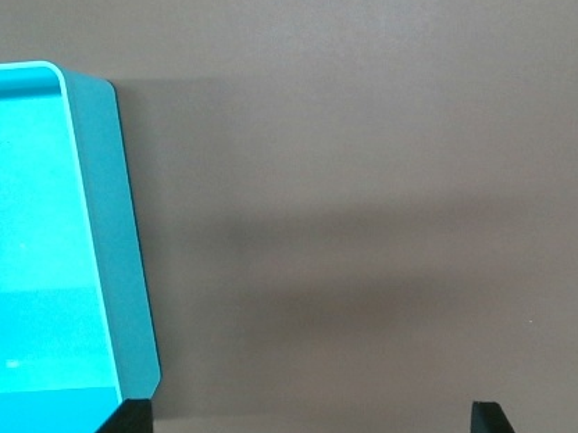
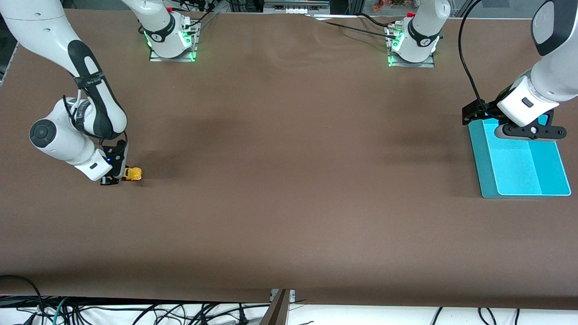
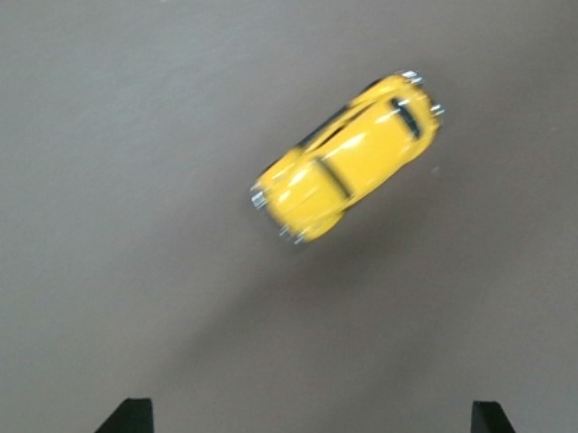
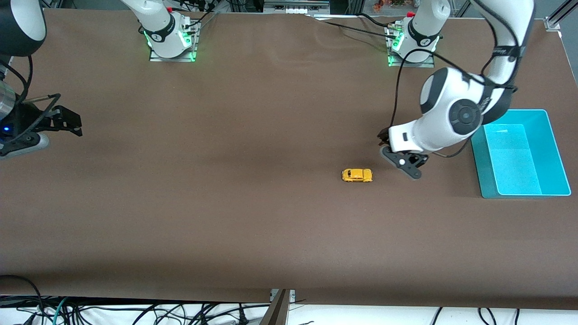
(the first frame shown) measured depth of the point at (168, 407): 22.4 inches
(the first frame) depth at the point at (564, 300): 19.5 inches
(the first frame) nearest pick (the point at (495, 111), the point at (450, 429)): The point at (495, 111)
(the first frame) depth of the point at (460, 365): 20.6 inches
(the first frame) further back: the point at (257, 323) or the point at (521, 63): The point at (257, 323)
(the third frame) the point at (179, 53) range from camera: 11.8 inches
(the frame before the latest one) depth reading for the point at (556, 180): 12.8 inches
